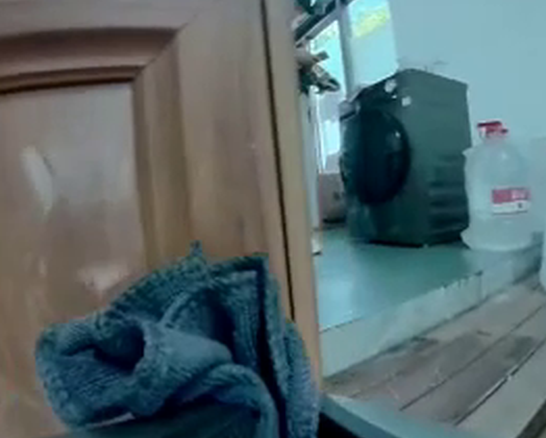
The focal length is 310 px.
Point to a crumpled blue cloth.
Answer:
(180, 338)

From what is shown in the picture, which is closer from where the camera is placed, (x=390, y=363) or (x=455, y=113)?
(x=390, y=363)

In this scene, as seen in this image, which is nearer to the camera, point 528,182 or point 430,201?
point 528,182

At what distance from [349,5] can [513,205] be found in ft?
10.42

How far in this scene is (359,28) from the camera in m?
3.08

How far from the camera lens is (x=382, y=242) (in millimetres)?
1624

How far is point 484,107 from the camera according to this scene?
70.59 inches

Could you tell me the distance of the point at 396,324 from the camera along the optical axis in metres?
0.69

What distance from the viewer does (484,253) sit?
3.565 feet

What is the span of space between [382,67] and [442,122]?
1.77 m

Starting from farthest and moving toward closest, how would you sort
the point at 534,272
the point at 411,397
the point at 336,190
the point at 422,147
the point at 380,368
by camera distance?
the point at 336,190, the point at 422,147, the point at 534,272, the point at 380,368, the point at 411,397

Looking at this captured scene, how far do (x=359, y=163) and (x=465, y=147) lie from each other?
57.6cm

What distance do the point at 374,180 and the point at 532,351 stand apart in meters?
1.15

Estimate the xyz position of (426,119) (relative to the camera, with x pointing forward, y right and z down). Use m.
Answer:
(1.384, 0.722, -0.482)

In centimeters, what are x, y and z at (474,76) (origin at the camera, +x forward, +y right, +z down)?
(181.8, 133.6, -98.8)

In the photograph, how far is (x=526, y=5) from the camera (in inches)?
54.50

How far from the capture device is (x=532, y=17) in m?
1.38

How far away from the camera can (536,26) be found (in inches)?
53.79
